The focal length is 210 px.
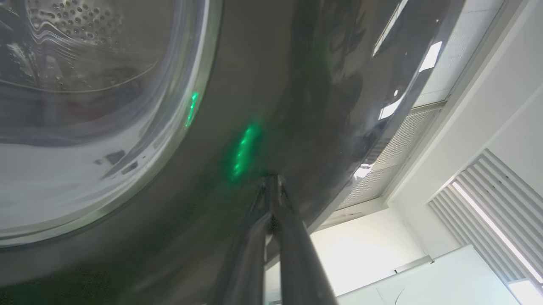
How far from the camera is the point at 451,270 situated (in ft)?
3.682

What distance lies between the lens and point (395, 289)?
1.088 metres

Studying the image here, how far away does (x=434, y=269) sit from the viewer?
1.131 metres

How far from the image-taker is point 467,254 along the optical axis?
3.820 feet

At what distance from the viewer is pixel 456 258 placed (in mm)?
1156
